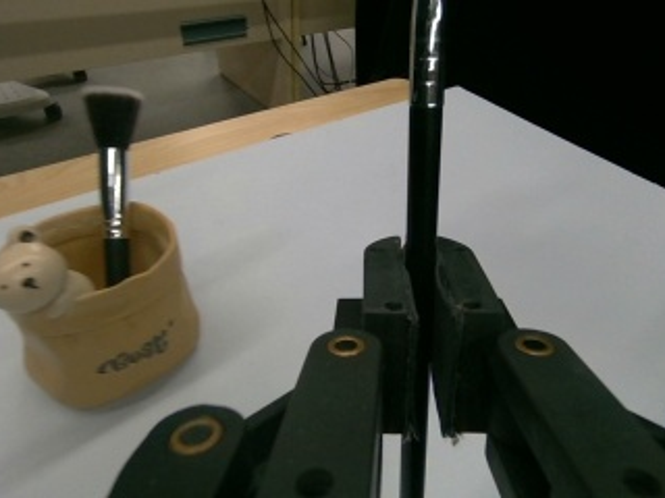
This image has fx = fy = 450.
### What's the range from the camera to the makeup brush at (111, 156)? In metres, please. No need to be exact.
0.23

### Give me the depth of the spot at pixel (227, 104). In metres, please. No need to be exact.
1.86

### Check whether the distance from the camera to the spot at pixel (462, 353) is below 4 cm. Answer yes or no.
No.

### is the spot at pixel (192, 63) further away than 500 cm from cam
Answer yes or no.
No.

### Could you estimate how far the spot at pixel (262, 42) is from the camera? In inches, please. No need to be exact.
66

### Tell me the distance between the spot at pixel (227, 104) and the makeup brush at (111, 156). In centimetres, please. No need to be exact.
174

